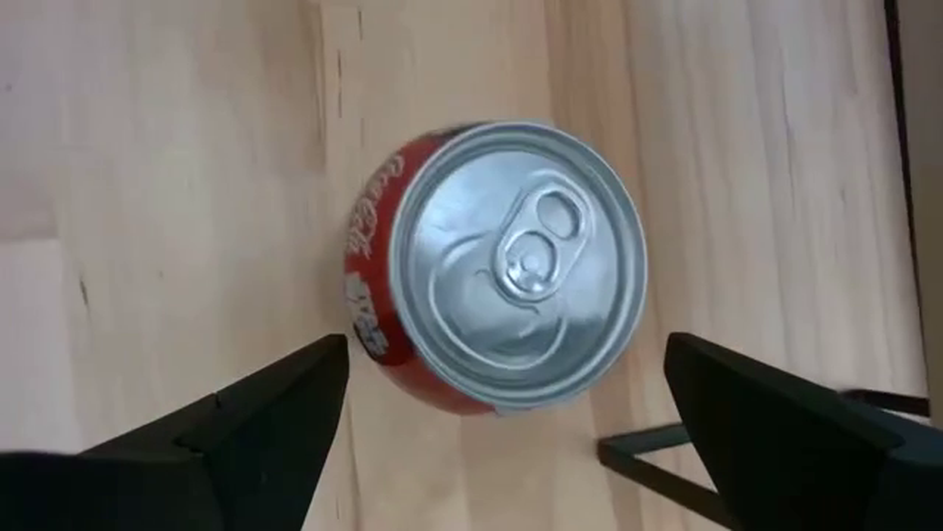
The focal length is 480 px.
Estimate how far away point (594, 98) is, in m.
0.246
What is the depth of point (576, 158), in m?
0.097
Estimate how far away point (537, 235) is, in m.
0.094
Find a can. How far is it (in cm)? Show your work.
Pixel: (495, 266)
Edges: (345, 267), (646, 267)
Size in pixels = 646 - 345 = 301 px
Real size ≈ 6.2 cm
Depth = focal length * real size / size in pixels = 480 * 6.2 / 301 = 9.9 cm
